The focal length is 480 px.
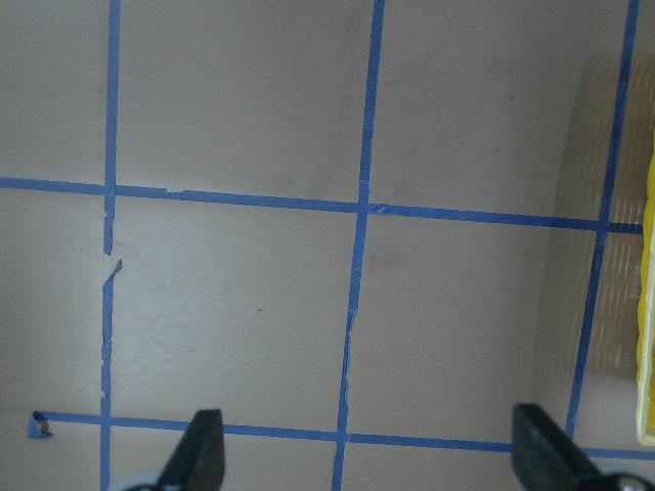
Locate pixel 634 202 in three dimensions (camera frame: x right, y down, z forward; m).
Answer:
(0.299, -0.044, 0.463)

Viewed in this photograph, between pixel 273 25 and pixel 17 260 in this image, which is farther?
pixel 17 260

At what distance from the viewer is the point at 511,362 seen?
48.5cm

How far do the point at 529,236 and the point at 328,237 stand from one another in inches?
7.80

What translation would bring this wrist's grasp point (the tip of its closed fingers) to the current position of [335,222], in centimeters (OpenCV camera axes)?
(-0.6, -8.2, 30.3)

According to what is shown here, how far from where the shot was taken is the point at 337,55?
1.446 feet

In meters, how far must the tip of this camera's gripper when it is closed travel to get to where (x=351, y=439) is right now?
0.36

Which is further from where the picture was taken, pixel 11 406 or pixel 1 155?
pixel 11 406

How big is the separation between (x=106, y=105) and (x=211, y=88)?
0.10 m

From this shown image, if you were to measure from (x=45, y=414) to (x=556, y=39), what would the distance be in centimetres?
62.7

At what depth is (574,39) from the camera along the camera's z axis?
0.44m

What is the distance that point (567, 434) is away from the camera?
497 millimetres

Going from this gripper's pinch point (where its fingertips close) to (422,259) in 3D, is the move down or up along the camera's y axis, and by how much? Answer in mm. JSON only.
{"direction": "up", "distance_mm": 46}

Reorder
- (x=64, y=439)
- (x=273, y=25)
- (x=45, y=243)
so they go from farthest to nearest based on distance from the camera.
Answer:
(x=64, y=439) > (x=45, y=243) > (x=273, y=25)

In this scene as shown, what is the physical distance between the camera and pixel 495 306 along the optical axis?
477 mm

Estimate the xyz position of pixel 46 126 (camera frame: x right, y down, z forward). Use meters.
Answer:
(-0.267, -0.115, 0.448)

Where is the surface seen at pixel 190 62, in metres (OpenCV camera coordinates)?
(-0.128, -0.171, 0.441)

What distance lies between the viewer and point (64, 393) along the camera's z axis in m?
0.49

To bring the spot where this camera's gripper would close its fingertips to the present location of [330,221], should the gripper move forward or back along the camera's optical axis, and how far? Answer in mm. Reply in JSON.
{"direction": "forward", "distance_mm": 303}

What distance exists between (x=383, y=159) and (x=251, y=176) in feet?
0.42

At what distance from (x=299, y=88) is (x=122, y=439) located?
1.312 ft

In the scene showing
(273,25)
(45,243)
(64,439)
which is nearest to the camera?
(273,25)

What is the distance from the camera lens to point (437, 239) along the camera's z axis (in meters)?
0.47

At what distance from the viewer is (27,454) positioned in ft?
1.63

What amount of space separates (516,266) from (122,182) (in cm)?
39.3

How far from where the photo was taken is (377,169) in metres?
0.46
